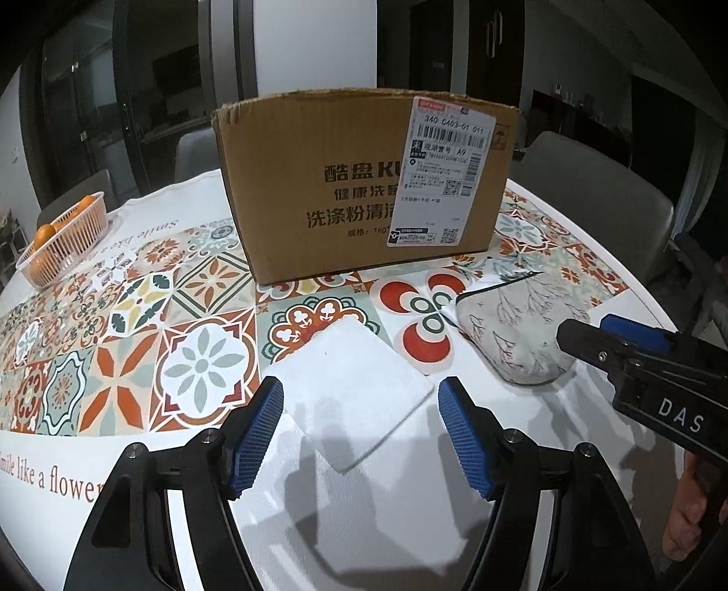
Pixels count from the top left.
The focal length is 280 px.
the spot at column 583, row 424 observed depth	0.135 m.
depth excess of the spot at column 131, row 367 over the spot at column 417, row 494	0.049 m.
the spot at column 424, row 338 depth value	0.192 m.
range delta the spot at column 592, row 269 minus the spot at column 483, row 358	0.078 m.
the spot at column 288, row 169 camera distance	0.164 m.
